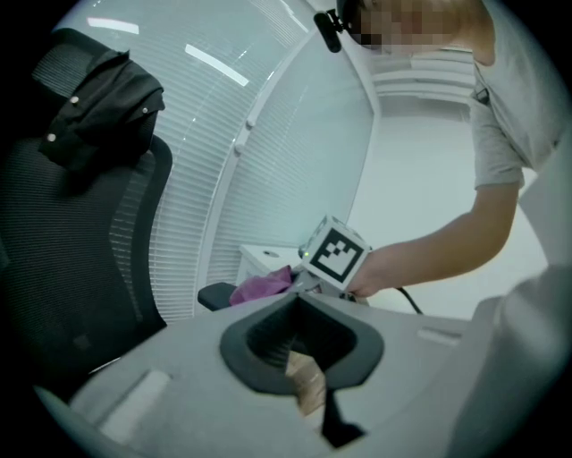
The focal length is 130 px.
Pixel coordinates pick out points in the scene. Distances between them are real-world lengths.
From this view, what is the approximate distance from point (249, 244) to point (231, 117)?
0.51 metres

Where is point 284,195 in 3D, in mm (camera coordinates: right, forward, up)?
(-38, 646, 152)

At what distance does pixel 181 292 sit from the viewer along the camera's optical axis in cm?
39.7

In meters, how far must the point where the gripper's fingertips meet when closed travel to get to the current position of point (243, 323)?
0.06

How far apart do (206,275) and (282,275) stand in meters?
0.39

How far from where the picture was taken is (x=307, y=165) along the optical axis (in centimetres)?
69.3

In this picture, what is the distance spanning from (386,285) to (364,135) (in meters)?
1.50

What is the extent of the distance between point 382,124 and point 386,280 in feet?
6.93

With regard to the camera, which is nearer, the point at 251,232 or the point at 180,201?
the point at 180,201

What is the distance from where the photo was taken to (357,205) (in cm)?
127.6

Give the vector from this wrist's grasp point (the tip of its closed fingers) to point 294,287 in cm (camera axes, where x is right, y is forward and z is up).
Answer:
(-0.5, 8.2, -3.8)

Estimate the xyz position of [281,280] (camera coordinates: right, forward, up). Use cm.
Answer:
(-1.8, 22.8, -9.5)

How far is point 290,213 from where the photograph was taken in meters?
0.70

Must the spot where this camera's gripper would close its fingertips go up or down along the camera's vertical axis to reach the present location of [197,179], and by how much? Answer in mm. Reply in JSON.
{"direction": "up", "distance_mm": 205}

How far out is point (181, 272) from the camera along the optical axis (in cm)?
39.1

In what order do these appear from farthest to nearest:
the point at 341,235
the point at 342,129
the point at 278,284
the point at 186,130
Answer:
1. the point at 342,129
2. the point at 186,130
3. the point at 278,284
4. the point at 341,235

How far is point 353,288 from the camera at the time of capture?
0.553 ft

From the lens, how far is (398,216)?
107.4 centimetres

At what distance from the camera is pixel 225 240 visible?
0.49 metres

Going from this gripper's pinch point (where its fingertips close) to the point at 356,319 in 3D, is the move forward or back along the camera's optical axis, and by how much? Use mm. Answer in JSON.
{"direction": "back", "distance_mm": 51}

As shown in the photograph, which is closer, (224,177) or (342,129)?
(224,177)

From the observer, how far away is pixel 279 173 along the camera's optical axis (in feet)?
1.94

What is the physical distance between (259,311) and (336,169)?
1.01 meters

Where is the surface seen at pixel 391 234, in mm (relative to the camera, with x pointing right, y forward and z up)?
(913, 1079, -75)

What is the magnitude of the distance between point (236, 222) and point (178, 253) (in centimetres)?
24.0

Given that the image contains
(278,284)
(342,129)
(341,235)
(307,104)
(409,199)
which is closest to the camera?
(341,235)

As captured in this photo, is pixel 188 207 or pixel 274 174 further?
pixel 274 174
